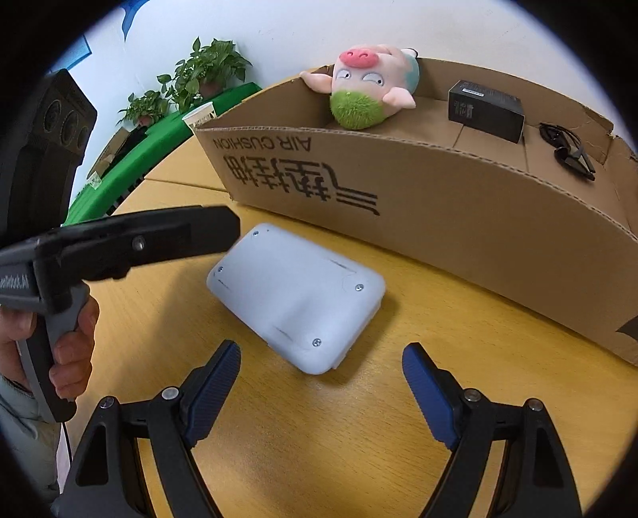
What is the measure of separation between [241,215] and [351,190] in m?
0.134

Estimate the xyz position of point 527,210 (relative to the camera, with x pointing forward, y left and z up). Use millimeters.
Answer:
(67, -79, 25)

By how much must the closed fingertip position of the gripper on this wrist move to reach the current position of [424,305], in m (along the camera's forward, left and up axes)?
(0.004, -0.059, 0.020)

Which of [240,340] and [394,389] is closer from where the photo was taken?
[394,389]

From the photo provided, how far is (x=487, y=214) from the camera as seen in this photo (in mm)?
83

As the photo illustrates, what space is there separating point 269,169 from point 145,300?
0.174 m

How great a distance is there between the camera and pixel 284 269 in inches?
5.51

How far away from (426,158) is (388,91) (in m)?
0.203

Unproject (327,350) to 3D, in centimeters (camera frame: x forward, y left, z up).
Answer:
(10.9, -0.3, -3.4)

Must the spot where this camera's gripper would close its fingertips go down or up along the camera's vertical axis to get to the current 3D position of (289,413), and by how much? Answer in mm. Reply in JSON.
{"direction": "down", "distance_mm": 38}

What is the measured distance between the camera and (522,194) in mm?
63

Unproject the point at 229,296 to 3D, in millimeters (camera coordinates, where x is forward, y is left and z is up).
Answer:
(140, 55, -12)

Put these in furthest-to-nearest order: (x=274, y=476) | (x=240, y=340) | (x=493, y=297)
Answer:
1. (x=240, y=340)
2. (x=493, y=297)
3. (x=274, y=476)

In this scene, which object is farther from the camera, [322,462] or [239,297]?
[239,297]

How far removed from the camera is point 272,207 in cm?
19.4

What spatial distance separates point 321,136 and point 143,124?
86.92 inches

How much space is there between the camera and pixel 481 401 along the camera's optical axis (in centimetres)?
6.3

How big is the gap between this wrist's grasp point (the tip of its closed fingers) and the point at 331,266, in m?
0.042

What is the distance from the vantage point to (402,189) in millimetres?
103

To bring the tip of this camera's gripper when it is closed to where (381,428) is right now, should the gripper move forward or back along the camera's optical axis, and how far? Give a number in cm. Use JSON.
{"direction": "back", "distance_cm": 2.7}

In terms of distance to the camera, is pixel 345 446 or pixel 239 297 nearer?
pixel 345 446

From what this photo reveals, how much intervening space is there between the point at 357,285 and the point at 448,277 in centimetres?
6.2

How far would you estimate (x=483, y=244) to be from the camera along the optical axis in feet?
0.322

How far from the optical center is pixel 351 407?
0.112 m

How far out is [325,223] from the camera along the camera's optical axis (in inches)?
6.71

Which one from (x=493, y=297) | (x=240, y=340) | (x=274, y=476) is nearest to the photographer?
(x=274, y=476)
